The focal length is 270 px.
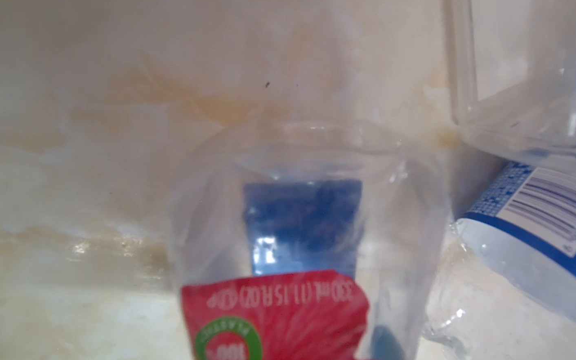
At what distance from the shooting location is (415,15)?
0.299 ft

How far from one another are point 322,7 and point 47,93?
79 millimetres

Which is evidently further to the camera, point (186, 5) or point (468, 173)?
point (468, 173)

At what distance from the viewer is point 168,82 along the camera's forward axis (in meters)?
0.082

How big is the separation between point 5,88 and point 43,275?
53mm

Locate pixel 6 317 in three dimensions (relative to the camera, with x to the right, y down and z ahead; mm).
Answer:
(-89, 41, 92)

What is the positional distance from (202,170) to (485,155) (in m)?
0.121

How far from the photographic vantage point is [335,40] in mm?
89

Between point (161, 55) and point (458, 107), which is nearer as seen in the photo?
point (161, 55)

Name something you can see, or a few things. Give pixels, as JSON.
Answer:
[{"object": "clear plastic bottle", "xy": [303, 233]}]

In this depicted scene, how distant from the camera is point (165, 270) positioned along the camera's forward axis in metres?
0.100

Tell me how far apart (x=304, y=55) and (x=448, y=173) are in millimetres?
80

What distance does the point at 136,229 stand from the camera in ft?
0.306

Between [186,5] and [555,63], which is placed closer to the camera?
[186,5]

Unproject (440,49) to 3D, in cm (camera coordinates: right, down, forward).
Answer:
(5.5, -4.3, 9.6)

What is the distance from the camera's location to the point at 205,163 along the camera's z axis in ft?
0.301

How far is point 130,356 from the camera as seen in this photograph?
0.108 meters

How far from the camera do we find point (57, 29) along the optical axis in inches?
2.89
